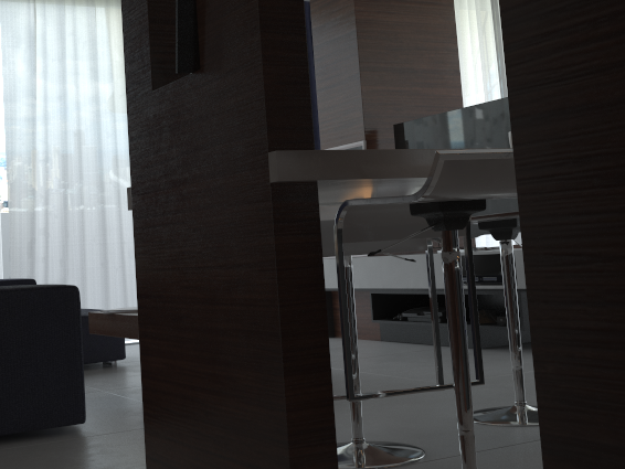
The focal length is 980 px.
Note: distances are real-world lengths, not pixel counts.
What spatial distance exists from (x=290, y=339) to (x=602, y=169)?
2.74 ft

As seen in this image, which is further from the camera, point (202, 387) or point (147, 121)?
point (147, 121)

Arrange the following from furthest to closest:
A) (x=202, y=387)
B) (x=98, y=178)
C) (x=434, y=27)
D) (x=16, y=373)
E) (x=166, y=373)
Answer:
(x=98, y=178), (x=434, y=27), (x=16, y=373), (x=166, y=373), (x=202, y=387)

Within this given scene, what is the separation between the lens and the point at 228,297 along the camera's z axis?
206 cm

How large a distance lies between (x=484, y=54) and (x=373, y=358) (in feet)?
9.86

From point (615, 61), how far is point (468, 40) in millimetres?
6384

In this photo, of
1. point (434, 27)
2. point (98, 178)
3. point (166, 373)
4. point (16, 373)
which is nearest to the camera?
point (166, 373)

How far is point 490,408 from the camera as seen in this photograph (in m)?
3.31

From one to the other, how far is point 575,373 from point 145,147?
142cm

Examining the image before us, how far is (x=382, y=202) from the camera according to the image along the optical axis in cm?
210

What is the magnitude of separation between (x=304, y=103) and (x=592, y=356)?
0.88m

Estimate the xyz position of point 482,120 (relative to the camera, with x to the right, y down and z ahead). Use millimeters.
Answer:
(905, -613, 5311)

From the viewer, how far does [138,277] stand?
2.48 meters

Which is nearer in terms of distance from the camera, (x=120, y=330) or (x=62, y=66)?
(x=120, y=330)

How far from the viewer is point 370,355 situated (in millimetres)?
5188

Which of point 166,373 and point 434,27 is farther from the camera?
point 434,27

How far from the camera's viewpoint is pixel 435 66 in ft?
20.6

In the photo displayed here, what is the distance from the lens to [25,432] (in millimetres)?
3378

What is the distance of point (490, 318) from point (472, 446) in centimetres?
304

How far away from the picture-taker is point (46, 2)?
6.68 m

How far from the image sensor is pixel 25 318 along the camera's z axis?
321 cm

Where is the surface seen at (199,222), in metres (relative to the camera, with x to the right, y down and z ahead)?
(-0.25, -0.03, 2.17)

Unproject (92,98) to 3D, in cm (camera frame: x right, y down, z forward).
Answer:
(-156, -96, 677)
